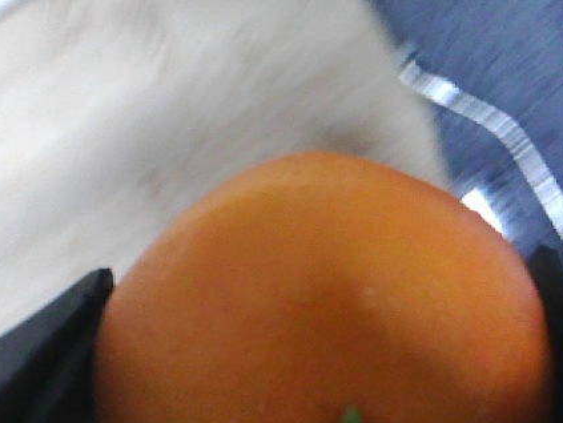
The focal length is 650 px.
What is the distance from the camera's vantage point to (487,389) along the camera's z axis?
8.2cm

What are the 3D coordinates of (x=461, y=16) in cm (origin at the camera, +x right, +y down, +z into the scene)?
(5.0, -5.4, 17.7)

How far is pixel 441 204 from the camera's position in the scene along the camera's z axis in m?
0.096

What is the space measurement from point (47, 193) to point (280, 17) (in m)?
0.076

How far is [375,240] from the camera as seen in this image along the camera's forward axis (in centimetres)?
8.8

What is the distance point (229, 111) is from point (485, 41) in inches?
2.90

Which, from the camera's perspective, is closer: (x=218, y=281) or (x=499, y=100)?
(x=218, y=281)

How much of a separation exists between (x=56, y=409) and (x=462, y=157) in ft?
0.422

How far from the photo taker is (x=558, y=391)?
0.095 m

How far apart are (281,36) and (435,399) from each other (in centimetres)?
11.4

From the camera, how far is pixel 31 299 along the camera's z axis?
0.592 ft

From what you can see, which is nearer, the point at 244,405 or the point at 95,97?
the point at 244,405

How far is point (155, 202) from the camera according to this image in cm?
17.5

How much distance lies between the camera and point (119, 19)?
0.563ft

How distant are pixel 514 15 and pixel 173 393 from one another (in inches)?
5.60

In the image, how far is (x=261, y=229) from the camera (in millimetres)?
91

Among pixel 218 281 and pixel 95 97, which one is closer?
pixel 218 281

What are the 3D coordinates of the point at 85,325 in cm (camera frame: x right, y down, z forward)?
(-2.9, 1.7, 10.2)

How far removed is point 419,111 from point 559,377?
92 millimetres

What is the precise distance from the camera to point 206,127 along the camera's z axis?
0.566ft

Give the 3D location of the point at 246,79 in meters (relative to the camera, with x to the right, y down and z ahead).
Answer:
(-0.009, -0.035, 0.171)
